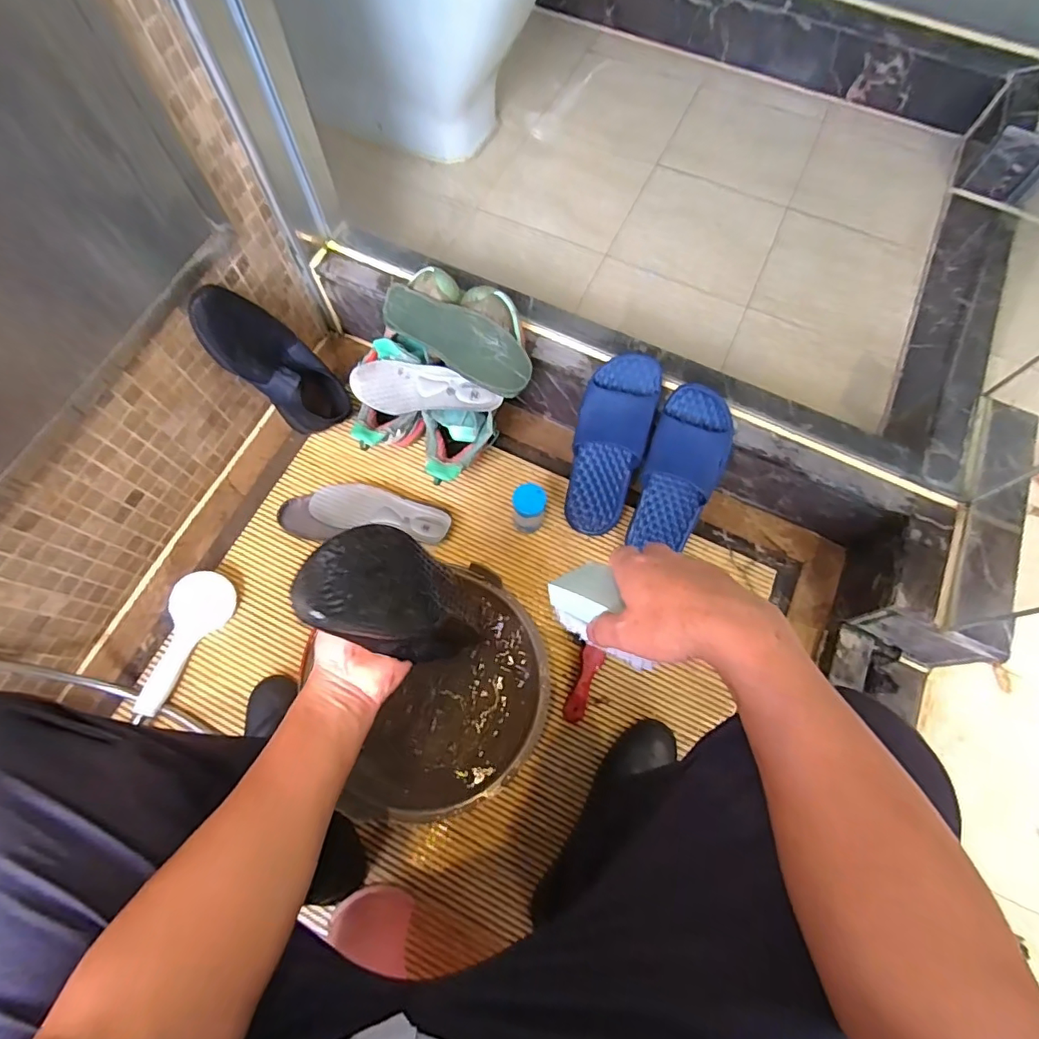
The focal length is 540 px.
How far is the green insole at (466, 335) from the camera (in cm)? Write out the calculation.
Opposite edges: (387, 291), (529, 381)
Real span across the line of sight ≈ 24.0 cm
Apparent span = √((529 - 387)² + (381 - 291)²) = 168 px
Distance = focal length · real span / apparent span = 540 · 24.0 / 168 = 77.1 cm
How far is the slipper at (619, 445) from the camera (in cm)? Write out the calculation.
Opposite edges: (634, 354), (583, 533)
Real span across the line of sight ≈ 27.9 cm
Apparent span = √((634 - 583)² + (533 - 354)²) = 186 px
Distance = focal length · real span / apparent span = 540 · 27.9 / 186 = 81.0 cm
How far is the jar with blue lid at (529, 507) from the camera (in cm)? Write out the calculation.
Opposite edges: (529, 482), (529, 533)
Real span across the line of sight ≈ 7.9 cm
Apparent span = 533 - 482 = 51 px
Distance = focal length · real span / apparent span = 540 · 7.9 / 51 = 83.6 cm
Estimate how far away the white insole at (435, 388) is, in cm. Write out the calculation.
Opposite edges: (354, 395), (501, 395)
Real span across the line of sight ≈ 21.4 cm
Apparent span = 501 - 354 = 147 px
Distance = focal length · real span / apparent span = 540 · 21.4 / 147 = 78.6 cm
